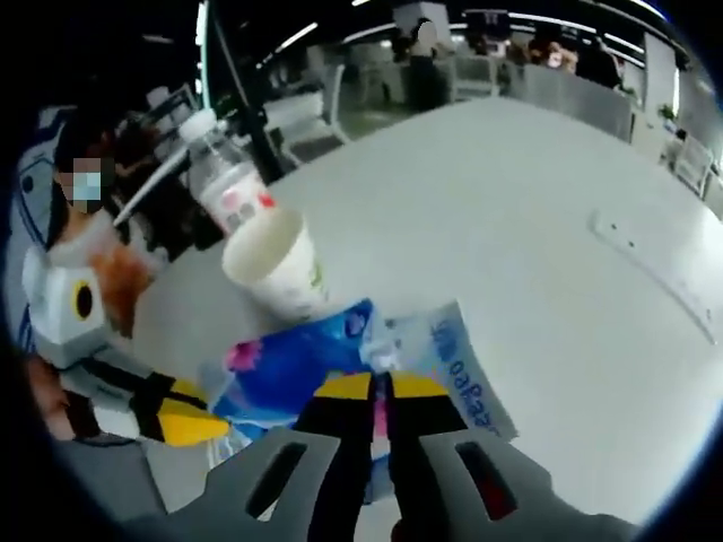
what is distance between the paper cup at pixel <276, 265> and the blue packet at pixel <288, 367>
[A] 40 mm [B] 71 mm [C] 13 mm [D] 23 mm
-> [B]
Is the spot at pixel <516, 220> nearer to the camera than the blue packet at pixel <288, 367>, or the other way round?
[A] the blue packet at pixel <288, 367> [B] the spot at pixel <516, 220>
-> [A]
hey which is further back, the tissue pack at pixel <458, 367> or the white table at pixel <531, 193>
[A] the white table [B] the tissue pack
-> [A]
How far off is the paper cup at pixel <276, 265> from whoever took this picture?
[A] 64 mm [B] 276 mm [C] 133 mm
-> [C]
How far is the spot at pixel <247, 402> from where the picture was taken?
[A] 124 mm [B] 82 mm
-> [A]
